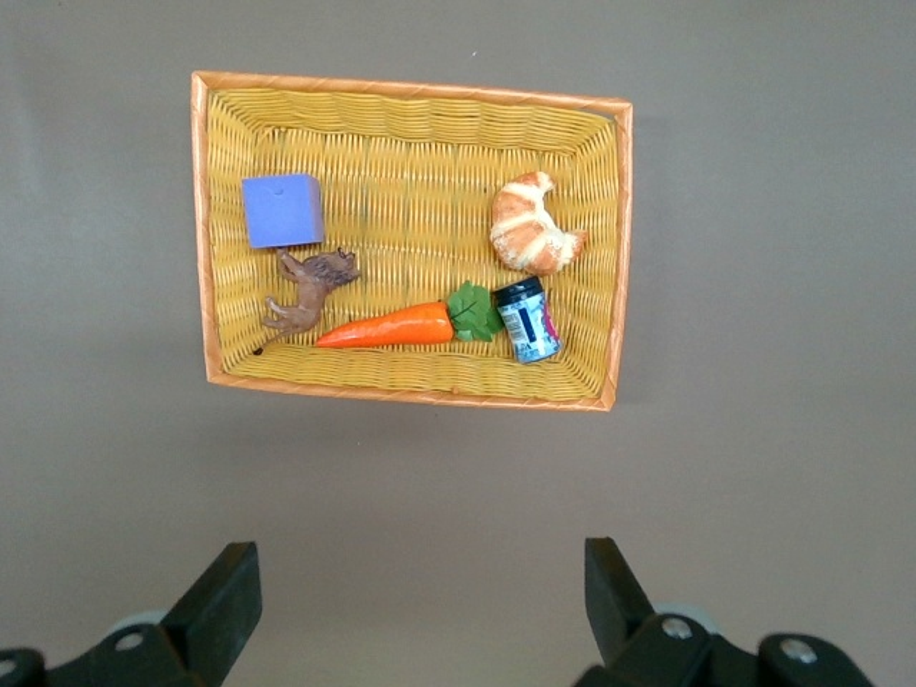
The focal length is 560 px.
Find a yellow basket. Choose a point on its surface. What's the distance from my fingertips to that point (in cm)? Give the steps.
Where the fingertips would meet: pixel (424, 547), depth ≈ 16.4 cm
Yellow basket: pixel (411, 161), depth ≈ 54.8 cm
Ahead = object depth - fingertip depth = 54.8 - 16.4 = 38.4 cm
Right of the fingertips ≈ -3.9 cm
Down from the fingertips ≈ -24.3 cm
Total distance = sqrt(ahead^2 + right^2 + down^2) = sqrt(38.4^2 + (-3.9)^2 + (-24.3)^2) = 45.6 cm
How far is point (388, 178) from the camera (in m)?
0.551
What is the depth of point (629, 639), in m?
0.111
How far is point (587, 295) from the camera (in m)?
0.551
